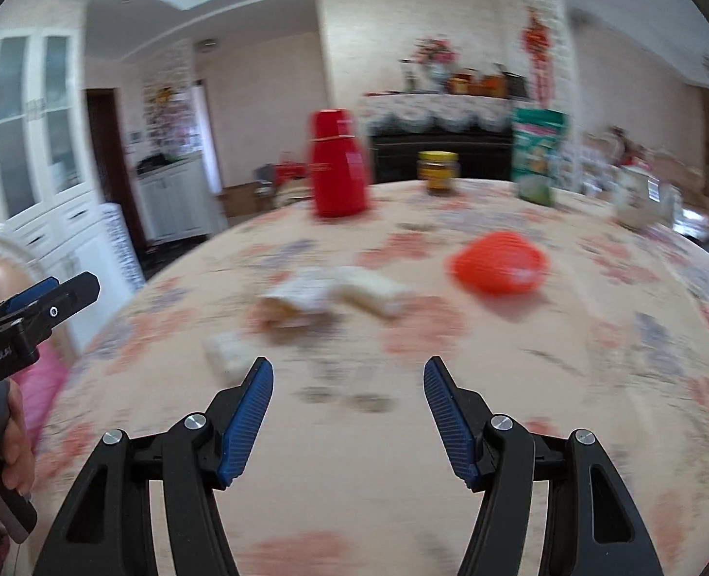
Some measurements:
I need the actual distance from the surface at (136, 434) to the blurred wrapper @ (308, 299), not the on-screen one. It comes to 21.0 cm.
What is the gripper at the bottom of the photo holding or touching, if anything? Nothing; its jaws are open and empty.
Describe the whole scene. A table covered with a pale floral cloth holds a tall red container, a bright orange-red item, a yellow-lidded jar, a green and white bag and some blurred whitish items. Two dark gripper jaws with blue pads reach in from the bottom, and part of another gripper and a hand show at the left edge. Behind the table are white cabinets, a doorway and a dark fireplace-like unit with flowers and ornaments on top.
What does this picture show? It shows a black gripper with blue pads over a table with a floral cloth and several household items on it, inside a home.
